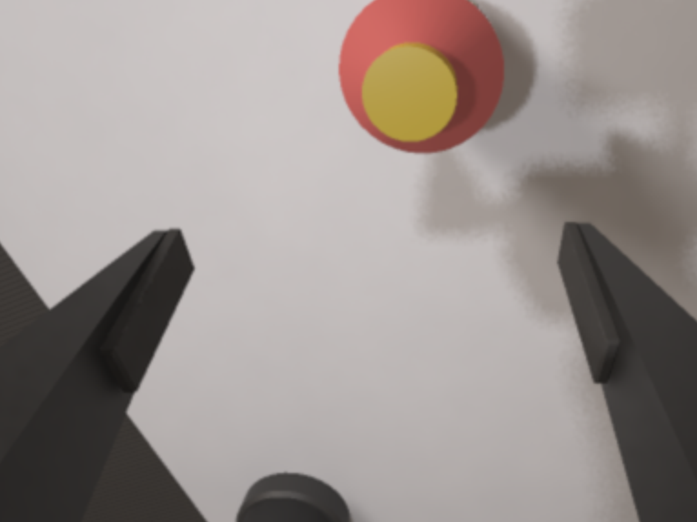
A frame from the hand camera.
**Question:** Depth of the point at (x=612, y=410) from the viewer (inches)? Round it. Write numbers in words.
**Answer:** three inches

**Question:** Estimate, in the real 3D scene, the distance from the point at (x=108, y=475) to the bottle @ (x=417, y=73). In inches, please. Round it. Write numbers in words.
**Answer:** seventy-seven inches

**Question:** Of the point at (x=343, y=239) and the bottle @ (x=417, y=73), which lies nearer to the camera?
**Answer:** the bottle @ (x=417, y=73)

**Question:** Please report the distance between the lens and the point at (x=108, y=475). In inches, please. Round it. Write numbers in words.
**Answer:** seventy-two inches

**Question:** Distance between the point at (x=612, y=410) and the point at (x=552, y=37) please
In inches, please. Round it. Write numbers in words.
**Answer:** ten inches

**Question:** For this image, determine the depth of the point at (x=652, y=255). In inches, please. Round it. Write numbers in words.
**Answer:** thirteen inches

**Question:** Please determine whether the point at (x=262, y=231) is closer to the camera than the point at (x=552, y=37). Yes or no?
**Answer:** no

